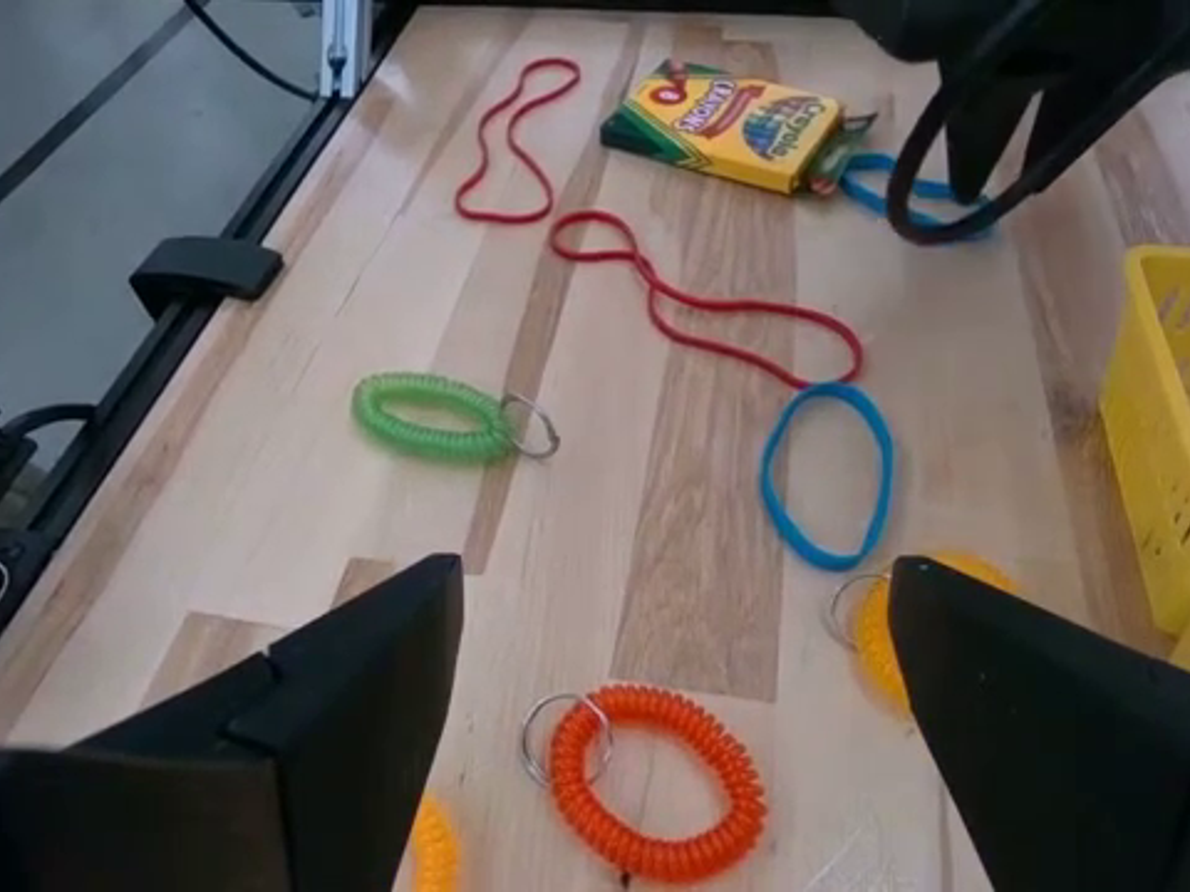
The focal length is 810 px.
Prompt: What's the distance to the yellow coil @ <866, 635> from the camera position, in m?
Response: 0.226 meters

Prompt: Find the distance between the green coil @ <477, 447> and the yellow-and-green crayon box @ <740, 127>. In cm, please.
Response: 20.4 centimeters

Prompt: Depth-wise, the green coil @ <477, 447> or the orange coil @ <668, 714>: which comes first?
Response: the orange coil

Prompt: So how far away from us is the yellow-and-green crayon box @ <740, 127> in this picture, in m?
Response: 0.368 meters

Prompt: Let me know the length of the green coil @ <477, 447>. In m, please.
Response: 0.056 meters

